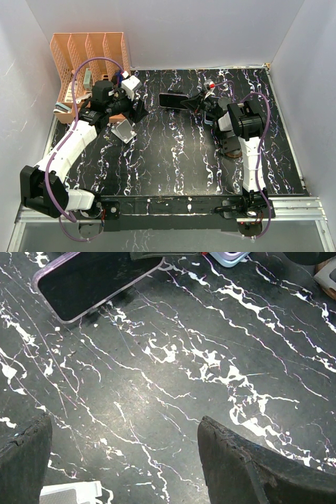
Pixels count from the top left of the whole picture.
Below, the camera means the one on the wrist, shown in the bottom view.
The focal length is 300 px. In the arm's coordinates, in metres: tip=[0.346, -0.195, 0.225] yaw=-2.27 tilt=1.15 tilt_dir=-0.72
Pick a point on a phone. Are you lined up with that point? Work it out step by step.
Phone: pixel (96, 266)
Where the gripper would land, going straight down: (115, 448)
Error right in the picture ~ -0.024 m
Error up in the picture ~ 0.192 m
Picture right, in the arm's axes = (cos(yaw), sin(yaw)) = (cos(-2.27), sin(-2.27)) = (-0.644, -0.765)
Picture up, in the arm's axes = (-sin(yaw), cos(yaw)) = (0.765, -0.644)
Move = error right * picture right + error up * picture up = -0.024 * (-0.644, -0.765) + 0.192 * (0.765, -0.644) = (0.162, -0.105) m
Goal = tip + move = (0.346, -0.195) + (0.162, -0.105) = (0.508, -0.300) m
Length of the move = sqrt(0.162**2 + (-0.105)**2) = 0.193 m
Lined up (within 0.02 m)? 0.193 >= 0.02, so no
